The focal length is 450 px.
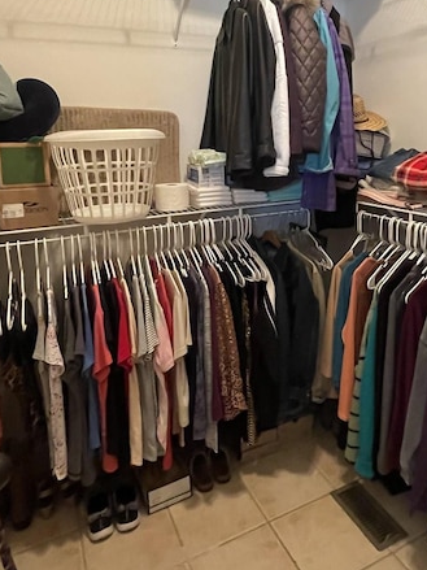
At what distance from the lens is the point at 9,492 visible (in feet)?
6.05

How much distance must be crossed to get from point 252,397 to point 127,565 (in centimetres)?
66

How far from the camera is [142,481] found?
1.94 metres

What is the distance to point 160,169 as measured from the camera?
1883 millimetres

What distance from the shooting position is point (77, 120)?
1722mm

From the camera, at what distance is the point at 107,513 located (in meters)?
1.87

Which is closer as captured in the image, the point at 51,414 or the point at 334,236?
the point at 51,414

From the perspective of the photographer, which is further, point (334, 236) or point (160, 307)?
point (334, 236)

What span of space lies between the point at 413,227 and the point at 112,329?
3.61ft

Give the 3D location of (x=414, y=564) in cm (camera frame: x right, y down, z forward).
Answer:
(68, 90, 165)

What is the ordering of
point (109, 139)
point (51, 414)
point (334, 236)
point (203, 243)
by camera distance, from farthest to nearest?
point (334, 236) > point (203, 243) > point (51, 414) > point (109, 139)

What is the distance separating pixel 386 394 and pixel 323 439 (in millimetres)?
748

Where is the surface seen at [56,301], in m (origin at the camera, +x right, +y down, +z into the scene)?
(-0.52, 0.04, 1.63)

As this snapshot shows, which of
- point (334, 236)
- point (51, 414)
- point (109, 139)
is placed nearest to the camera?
point (109, 139)

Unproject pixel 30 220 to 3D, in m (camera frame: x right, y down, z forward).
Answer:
(-0.60, -0.23, 1.55)

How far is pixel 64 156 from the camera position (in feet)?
4.59

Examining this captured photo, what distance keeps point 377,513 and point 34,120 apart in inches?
75.0

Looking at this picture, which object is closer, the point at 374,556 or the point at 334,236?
the point at 374,556

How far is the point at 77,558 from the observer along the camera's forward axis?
179 centimetres

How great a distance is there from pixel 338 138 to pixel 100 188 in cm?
86

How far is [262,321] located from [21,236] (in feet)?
3.04

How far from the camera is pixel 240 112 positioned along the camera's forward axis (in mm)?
1465

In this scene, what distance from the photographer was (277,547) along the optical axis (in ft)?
5.76
